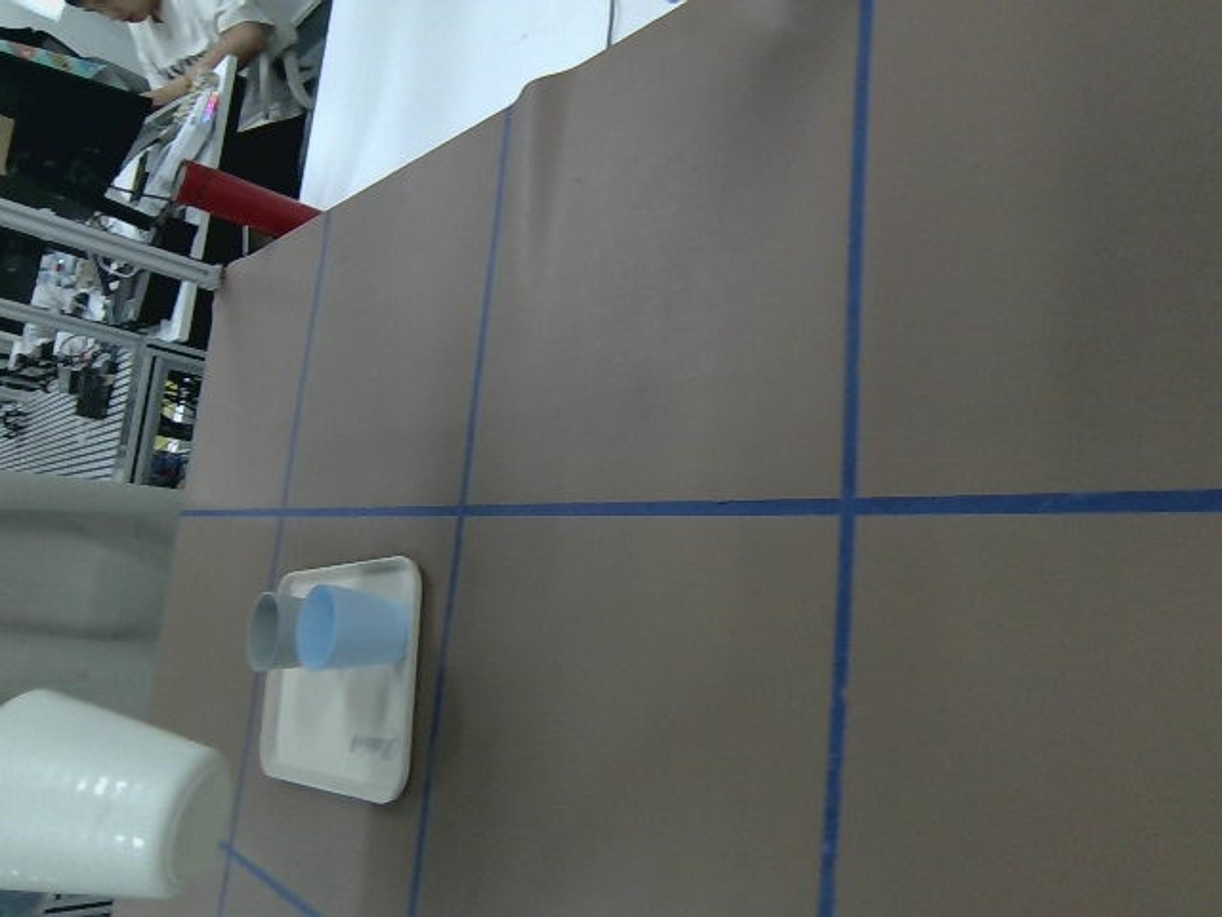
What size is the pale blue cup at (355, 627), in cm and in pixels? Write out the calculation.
Actual size ≈ 10.1 cm
Edges: (296, 627), (407, 627)
Size in the image = 407 - 296 = 111 px
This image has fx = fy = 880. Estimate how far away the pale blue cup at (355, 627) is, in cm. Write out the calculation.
Depth = focal length · actual size / size in the image = 880 · 10.1 / 111 = 80.1 cm
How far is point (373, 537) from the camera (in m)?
0.907
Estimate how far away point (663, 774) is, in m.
0.565
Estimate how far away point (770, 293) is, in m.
0.574
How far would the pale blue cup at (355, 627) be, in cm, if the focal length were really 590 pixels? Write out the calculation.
Depth = focal length · actual size / size in the image = 590 · 10.1 / 111 = 53.7 cm
